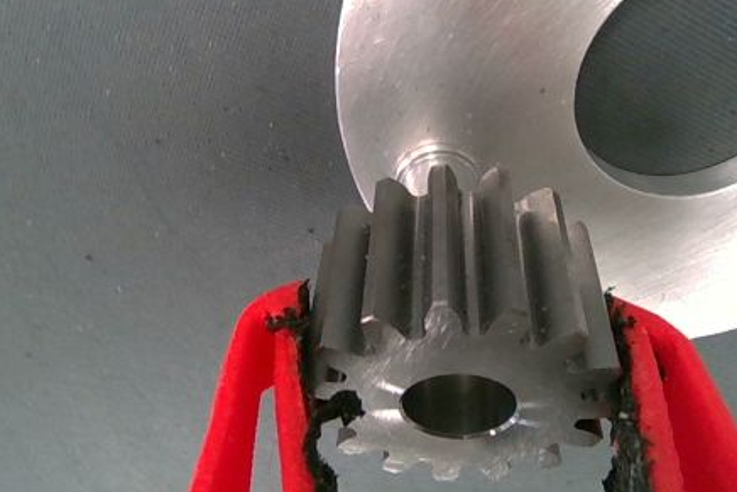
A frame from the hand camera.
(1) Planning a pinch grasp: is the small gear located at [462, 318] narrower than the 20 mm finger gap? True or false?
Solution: False.
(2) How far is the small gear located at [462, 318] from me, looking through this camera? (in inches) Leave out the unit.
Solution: 3
